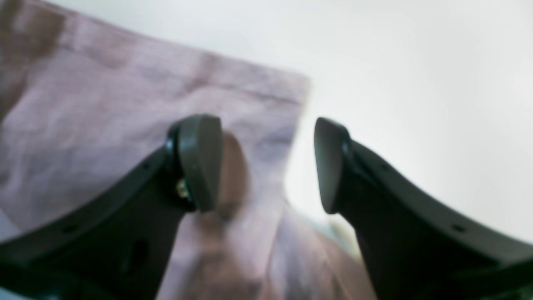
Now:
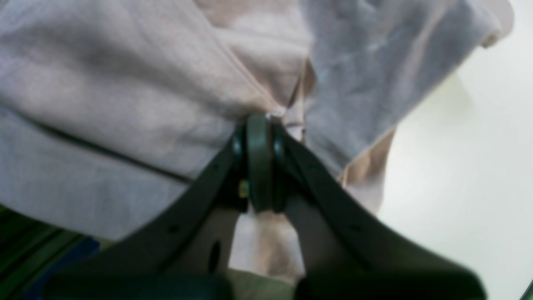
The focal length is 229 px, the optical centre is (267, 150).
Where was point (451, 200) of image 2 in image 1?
out of view
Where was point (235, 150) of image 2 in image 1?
on the gripper
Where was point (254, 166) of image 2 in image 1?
moved
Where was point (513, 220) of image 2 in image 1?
out of view
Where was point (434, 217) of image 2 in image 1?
out of view
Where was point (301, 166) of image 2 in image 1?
on the gripper
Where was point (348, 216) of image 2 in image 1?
on the gripper
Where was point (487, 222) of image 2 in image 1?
out of view
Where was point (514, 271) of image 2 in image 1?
out of view
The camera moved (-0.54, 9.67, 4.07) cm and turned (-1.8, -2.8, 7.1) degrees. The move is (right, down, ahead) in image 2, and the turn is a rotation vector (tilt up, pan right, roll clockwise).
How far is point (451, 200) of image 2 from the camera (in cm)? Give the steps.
Match in image 1: out of view, so can't triangulate
Depth by eye ≈ 14.6 cm
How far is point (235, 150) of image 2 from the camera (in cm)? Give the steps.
Match in image 1: it moves with the camera, so can't triangulate
Depth by eye ≈ 9.3 cm
